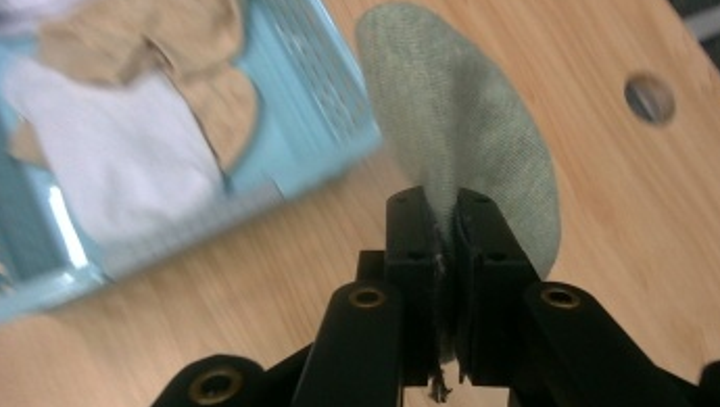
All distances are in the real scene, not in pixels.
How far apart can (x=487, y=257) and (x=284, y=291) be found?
22.0 cm

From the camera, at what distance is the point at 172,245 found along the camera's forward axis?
0.200 meters

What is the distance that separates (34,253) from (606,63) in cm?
43.0

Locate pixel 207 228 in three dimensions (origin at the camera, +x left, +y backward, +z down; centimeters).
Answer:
(6.6, -20.4, 1.1)

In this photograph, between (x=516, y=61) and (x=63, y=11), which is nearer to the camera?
(x=63, y=11)

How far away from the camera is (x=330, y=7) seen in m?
0.342

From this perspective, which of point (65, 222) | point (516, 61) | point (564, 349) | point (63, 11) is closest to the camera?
point (564, 349)

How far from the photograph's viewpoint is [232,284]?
27.8 cm

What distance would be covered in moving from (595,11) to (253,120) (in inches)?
12.26

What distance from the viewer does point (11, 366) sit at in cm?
25.1

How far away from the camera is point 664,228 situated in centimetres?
33.5

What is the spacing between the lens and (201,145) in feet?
0.923

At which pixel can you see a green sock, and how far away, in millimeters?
(468, 134), 128 millimeters

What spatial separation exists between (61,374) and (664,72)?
0.492 metres

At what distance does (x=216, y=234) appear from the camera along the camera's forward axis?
28.2cm

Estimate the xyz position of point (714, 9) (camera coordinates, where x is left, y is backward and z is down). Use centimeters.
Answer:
(-104.8, -126.2, -57.4)

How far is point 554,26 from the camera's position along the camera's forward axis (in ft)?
1.220

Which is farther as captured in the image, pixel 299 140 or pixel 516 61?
pixel 516 61
